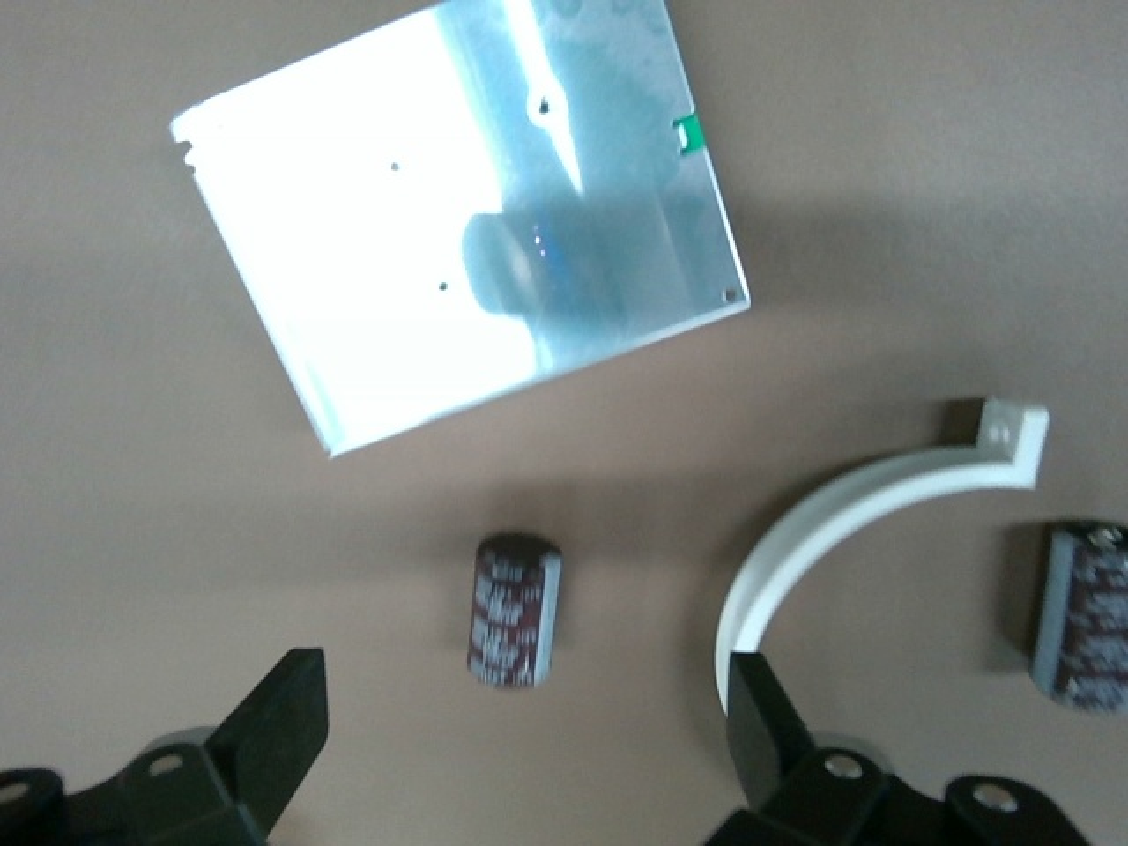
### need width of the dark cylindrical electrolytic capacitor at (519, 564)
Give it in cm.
Approx. 2.7 centimeters.

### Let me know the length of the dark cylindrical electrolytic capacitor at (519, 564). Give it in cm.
Approx. 5.2 centimeters.

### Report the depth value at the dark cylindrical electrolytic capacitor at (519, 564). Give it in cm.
Approx. 22.6 centimeters.

